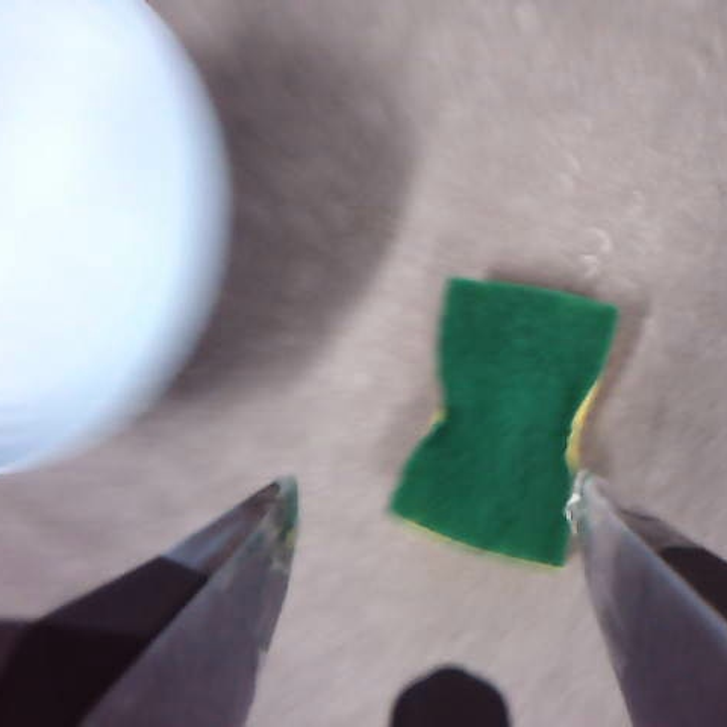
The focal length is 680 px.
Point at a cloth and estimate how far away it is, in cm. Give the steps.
Location: (511, 420)
Edge pixels: (473, 547), (536, 286)
Size in pixels = √((536 − 473)² + (547 − 286)²) = 268 px
True size ≈ 9.7 cm
Depth = focal length × true size / size in pixels = 680 × 9.7 / 268 = 24.6 cm
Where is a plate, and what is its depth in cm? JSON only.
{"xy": [64, 229], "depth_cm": 33.1}
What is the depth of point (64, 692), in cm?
6.1
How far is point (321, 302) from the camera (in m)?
0.32
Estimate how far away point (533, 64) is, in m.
0.32
